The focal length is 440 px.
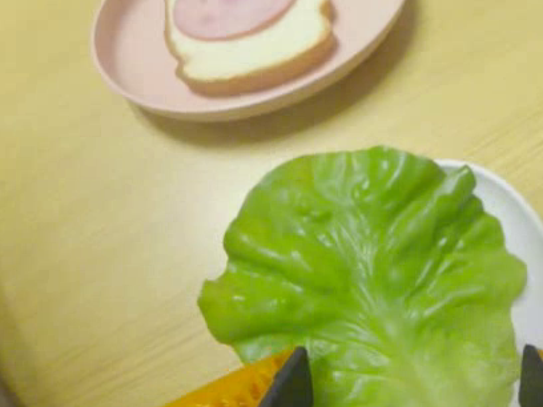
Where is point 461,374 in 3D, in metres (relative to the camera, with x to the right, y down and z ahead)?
(0.063, 0.073, 0.136)

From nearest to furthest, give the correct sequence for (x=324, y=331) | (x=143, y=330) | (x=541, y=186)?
(x=324, y=331) < (x=541, y=186) < (x=143, y=330)

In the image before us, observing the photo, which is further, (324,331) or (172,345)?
(172,345)

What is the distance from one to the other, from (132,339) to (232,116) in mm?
137

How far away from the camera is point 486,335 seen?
14.4 centimetres

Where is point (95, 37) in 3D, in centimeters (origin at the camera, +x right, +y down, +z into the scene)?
(-12.0, -11.1, 24.0)

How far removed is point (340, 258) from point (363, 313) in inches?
0.98

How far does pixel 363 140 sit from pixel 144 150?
0.410 feet

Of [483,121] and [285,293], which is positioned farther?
[483,121]

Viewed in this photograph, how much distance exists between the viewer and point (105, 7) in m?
0.251

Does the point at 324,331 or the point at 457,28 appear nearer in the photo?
the point at 324,331

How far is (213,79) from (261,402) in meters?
0.175

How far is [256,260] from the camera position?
0.168 m

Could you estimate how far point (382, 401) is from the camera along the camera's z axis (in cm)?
14.0

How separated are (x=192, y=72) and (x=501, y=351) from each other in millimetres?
212

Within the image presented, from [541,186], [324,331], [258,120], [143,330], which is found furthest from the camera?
[258,120]

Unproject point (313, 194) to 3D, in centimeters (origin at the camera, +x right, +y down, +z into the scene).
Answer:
(1.6, -0.4, 17.0)

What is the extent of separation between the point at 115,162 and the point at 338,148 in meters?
0.132

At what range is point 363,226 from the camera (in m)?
0.161

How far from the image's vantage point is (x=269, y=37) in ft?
0.721

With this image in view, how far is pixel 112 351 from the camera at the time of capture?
21.0cm

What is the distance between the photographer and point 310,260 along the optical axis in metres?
0.161

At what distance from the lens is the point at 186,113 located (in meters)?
0.210
